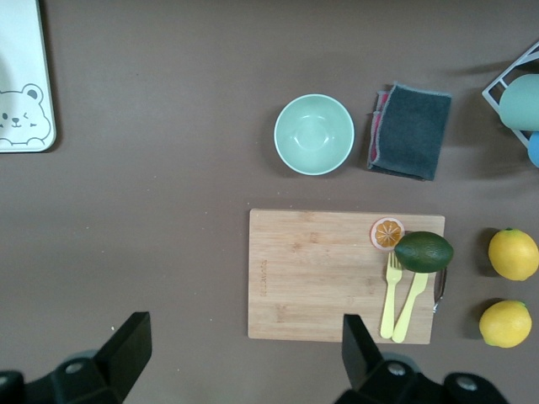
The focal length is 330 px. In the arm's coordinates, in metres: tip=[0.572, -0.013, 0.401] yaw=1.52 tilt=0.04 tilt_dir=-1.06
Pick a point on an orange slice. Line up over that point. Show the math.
Orange slice: at (388, 231)
Where the gripper would land: (271, 205)
Gap right in the picture ~ 0.196 m
Gap up in the picture ~ -0.042 m
Picture right, in the arm's axes = (cos(yaw), sin(yaw)) = (cos(1.52), sin(1.52)) = (0.051, 0.999)
Picture up, in the arm's axes = (-sin(yaw), cos(yaw)) = (-0.999, 0.051)
Move = gap right * picture right + gap up * picture up = 0.196 * (0.051, 0.999) + (-0.042) * (-0.999, 0.051) = (0.052, 0.194) m
New position = tip + move = (0.572, -0.013) + (0.052, 0.194) = (0.624, 0.181) m
Length of the move = sqrt(0.052**2 + 0.194**2) = 0.201 m
Lined up to begin with (within 0.02 m)? 0.201 >= 0.02, so no
